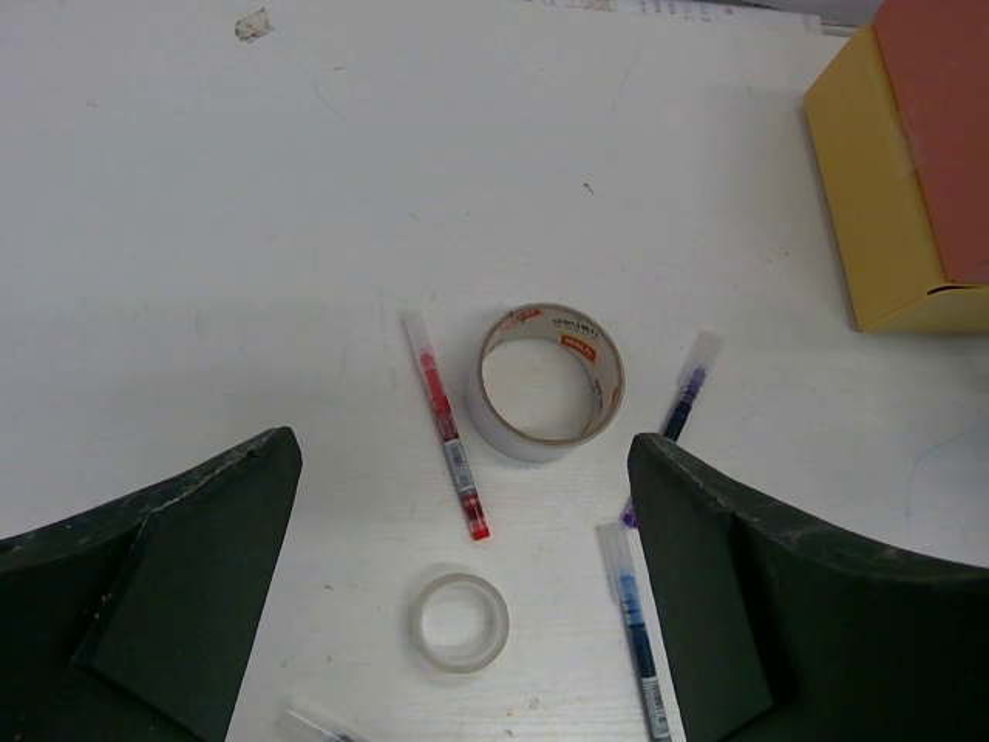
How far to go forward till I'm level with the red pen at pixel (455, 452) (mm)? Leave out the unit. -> 106
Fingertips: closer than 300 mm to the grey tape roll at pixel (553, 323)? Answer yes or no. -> Yes.
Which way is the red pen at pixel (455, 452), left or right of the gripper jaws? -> left
